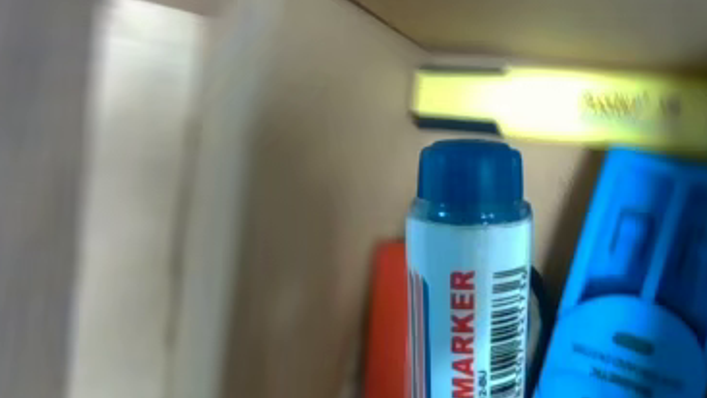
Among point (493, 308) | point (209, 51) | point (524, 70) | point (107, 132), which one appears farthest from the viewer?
point (209, 51)

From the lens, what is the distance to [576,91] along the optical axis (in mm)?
205

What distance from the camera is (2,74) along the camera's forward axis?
0.38 meters

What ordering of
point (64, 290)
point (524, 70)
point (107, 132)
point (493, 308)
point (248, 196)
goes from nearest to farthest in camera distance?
point (493, 308), point (248, 196), point (524, 70), point (107, 132), point (64, 290)

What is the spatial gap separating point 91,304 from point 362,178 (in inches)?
5.21

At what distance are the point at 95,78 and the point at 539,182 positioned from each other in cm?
17.5

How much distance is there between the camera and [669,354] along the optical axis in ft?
0.57

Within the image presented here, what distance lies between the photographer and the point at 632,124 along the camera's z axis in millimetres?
196

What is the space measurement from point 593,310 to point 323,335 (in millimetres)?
90

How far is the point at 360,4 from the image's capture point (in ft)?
0.64

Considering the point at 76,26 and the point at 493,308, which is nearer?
the point at 493,308

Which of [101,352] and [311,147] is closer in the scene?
[311,147]

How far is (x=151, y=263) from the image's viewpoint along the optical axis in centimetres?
29.7

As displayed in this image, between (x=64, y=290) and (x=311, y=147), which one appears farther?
(x=64, y=290)

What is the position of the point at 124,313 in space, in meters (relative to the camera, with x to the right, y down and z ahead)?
(-0.098, 0.051, 0.288)

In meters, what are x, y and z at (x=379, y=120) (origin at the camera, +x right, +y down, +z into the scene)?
(0.010, -0.026, 0.219)

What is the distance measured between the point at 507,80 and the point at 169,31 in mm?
152

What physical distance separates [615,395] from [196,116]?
0.22 m

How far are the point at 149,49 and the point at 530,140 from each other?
162 millimetres

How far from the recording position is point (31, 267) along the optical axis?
36.4cm

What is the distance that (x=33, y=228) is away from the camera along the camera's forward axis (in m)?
0.36

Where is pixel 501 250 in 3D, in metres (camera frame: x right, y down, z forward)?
(0.017, 0.006, 0.072)

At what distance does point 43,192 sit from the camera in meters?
0.36
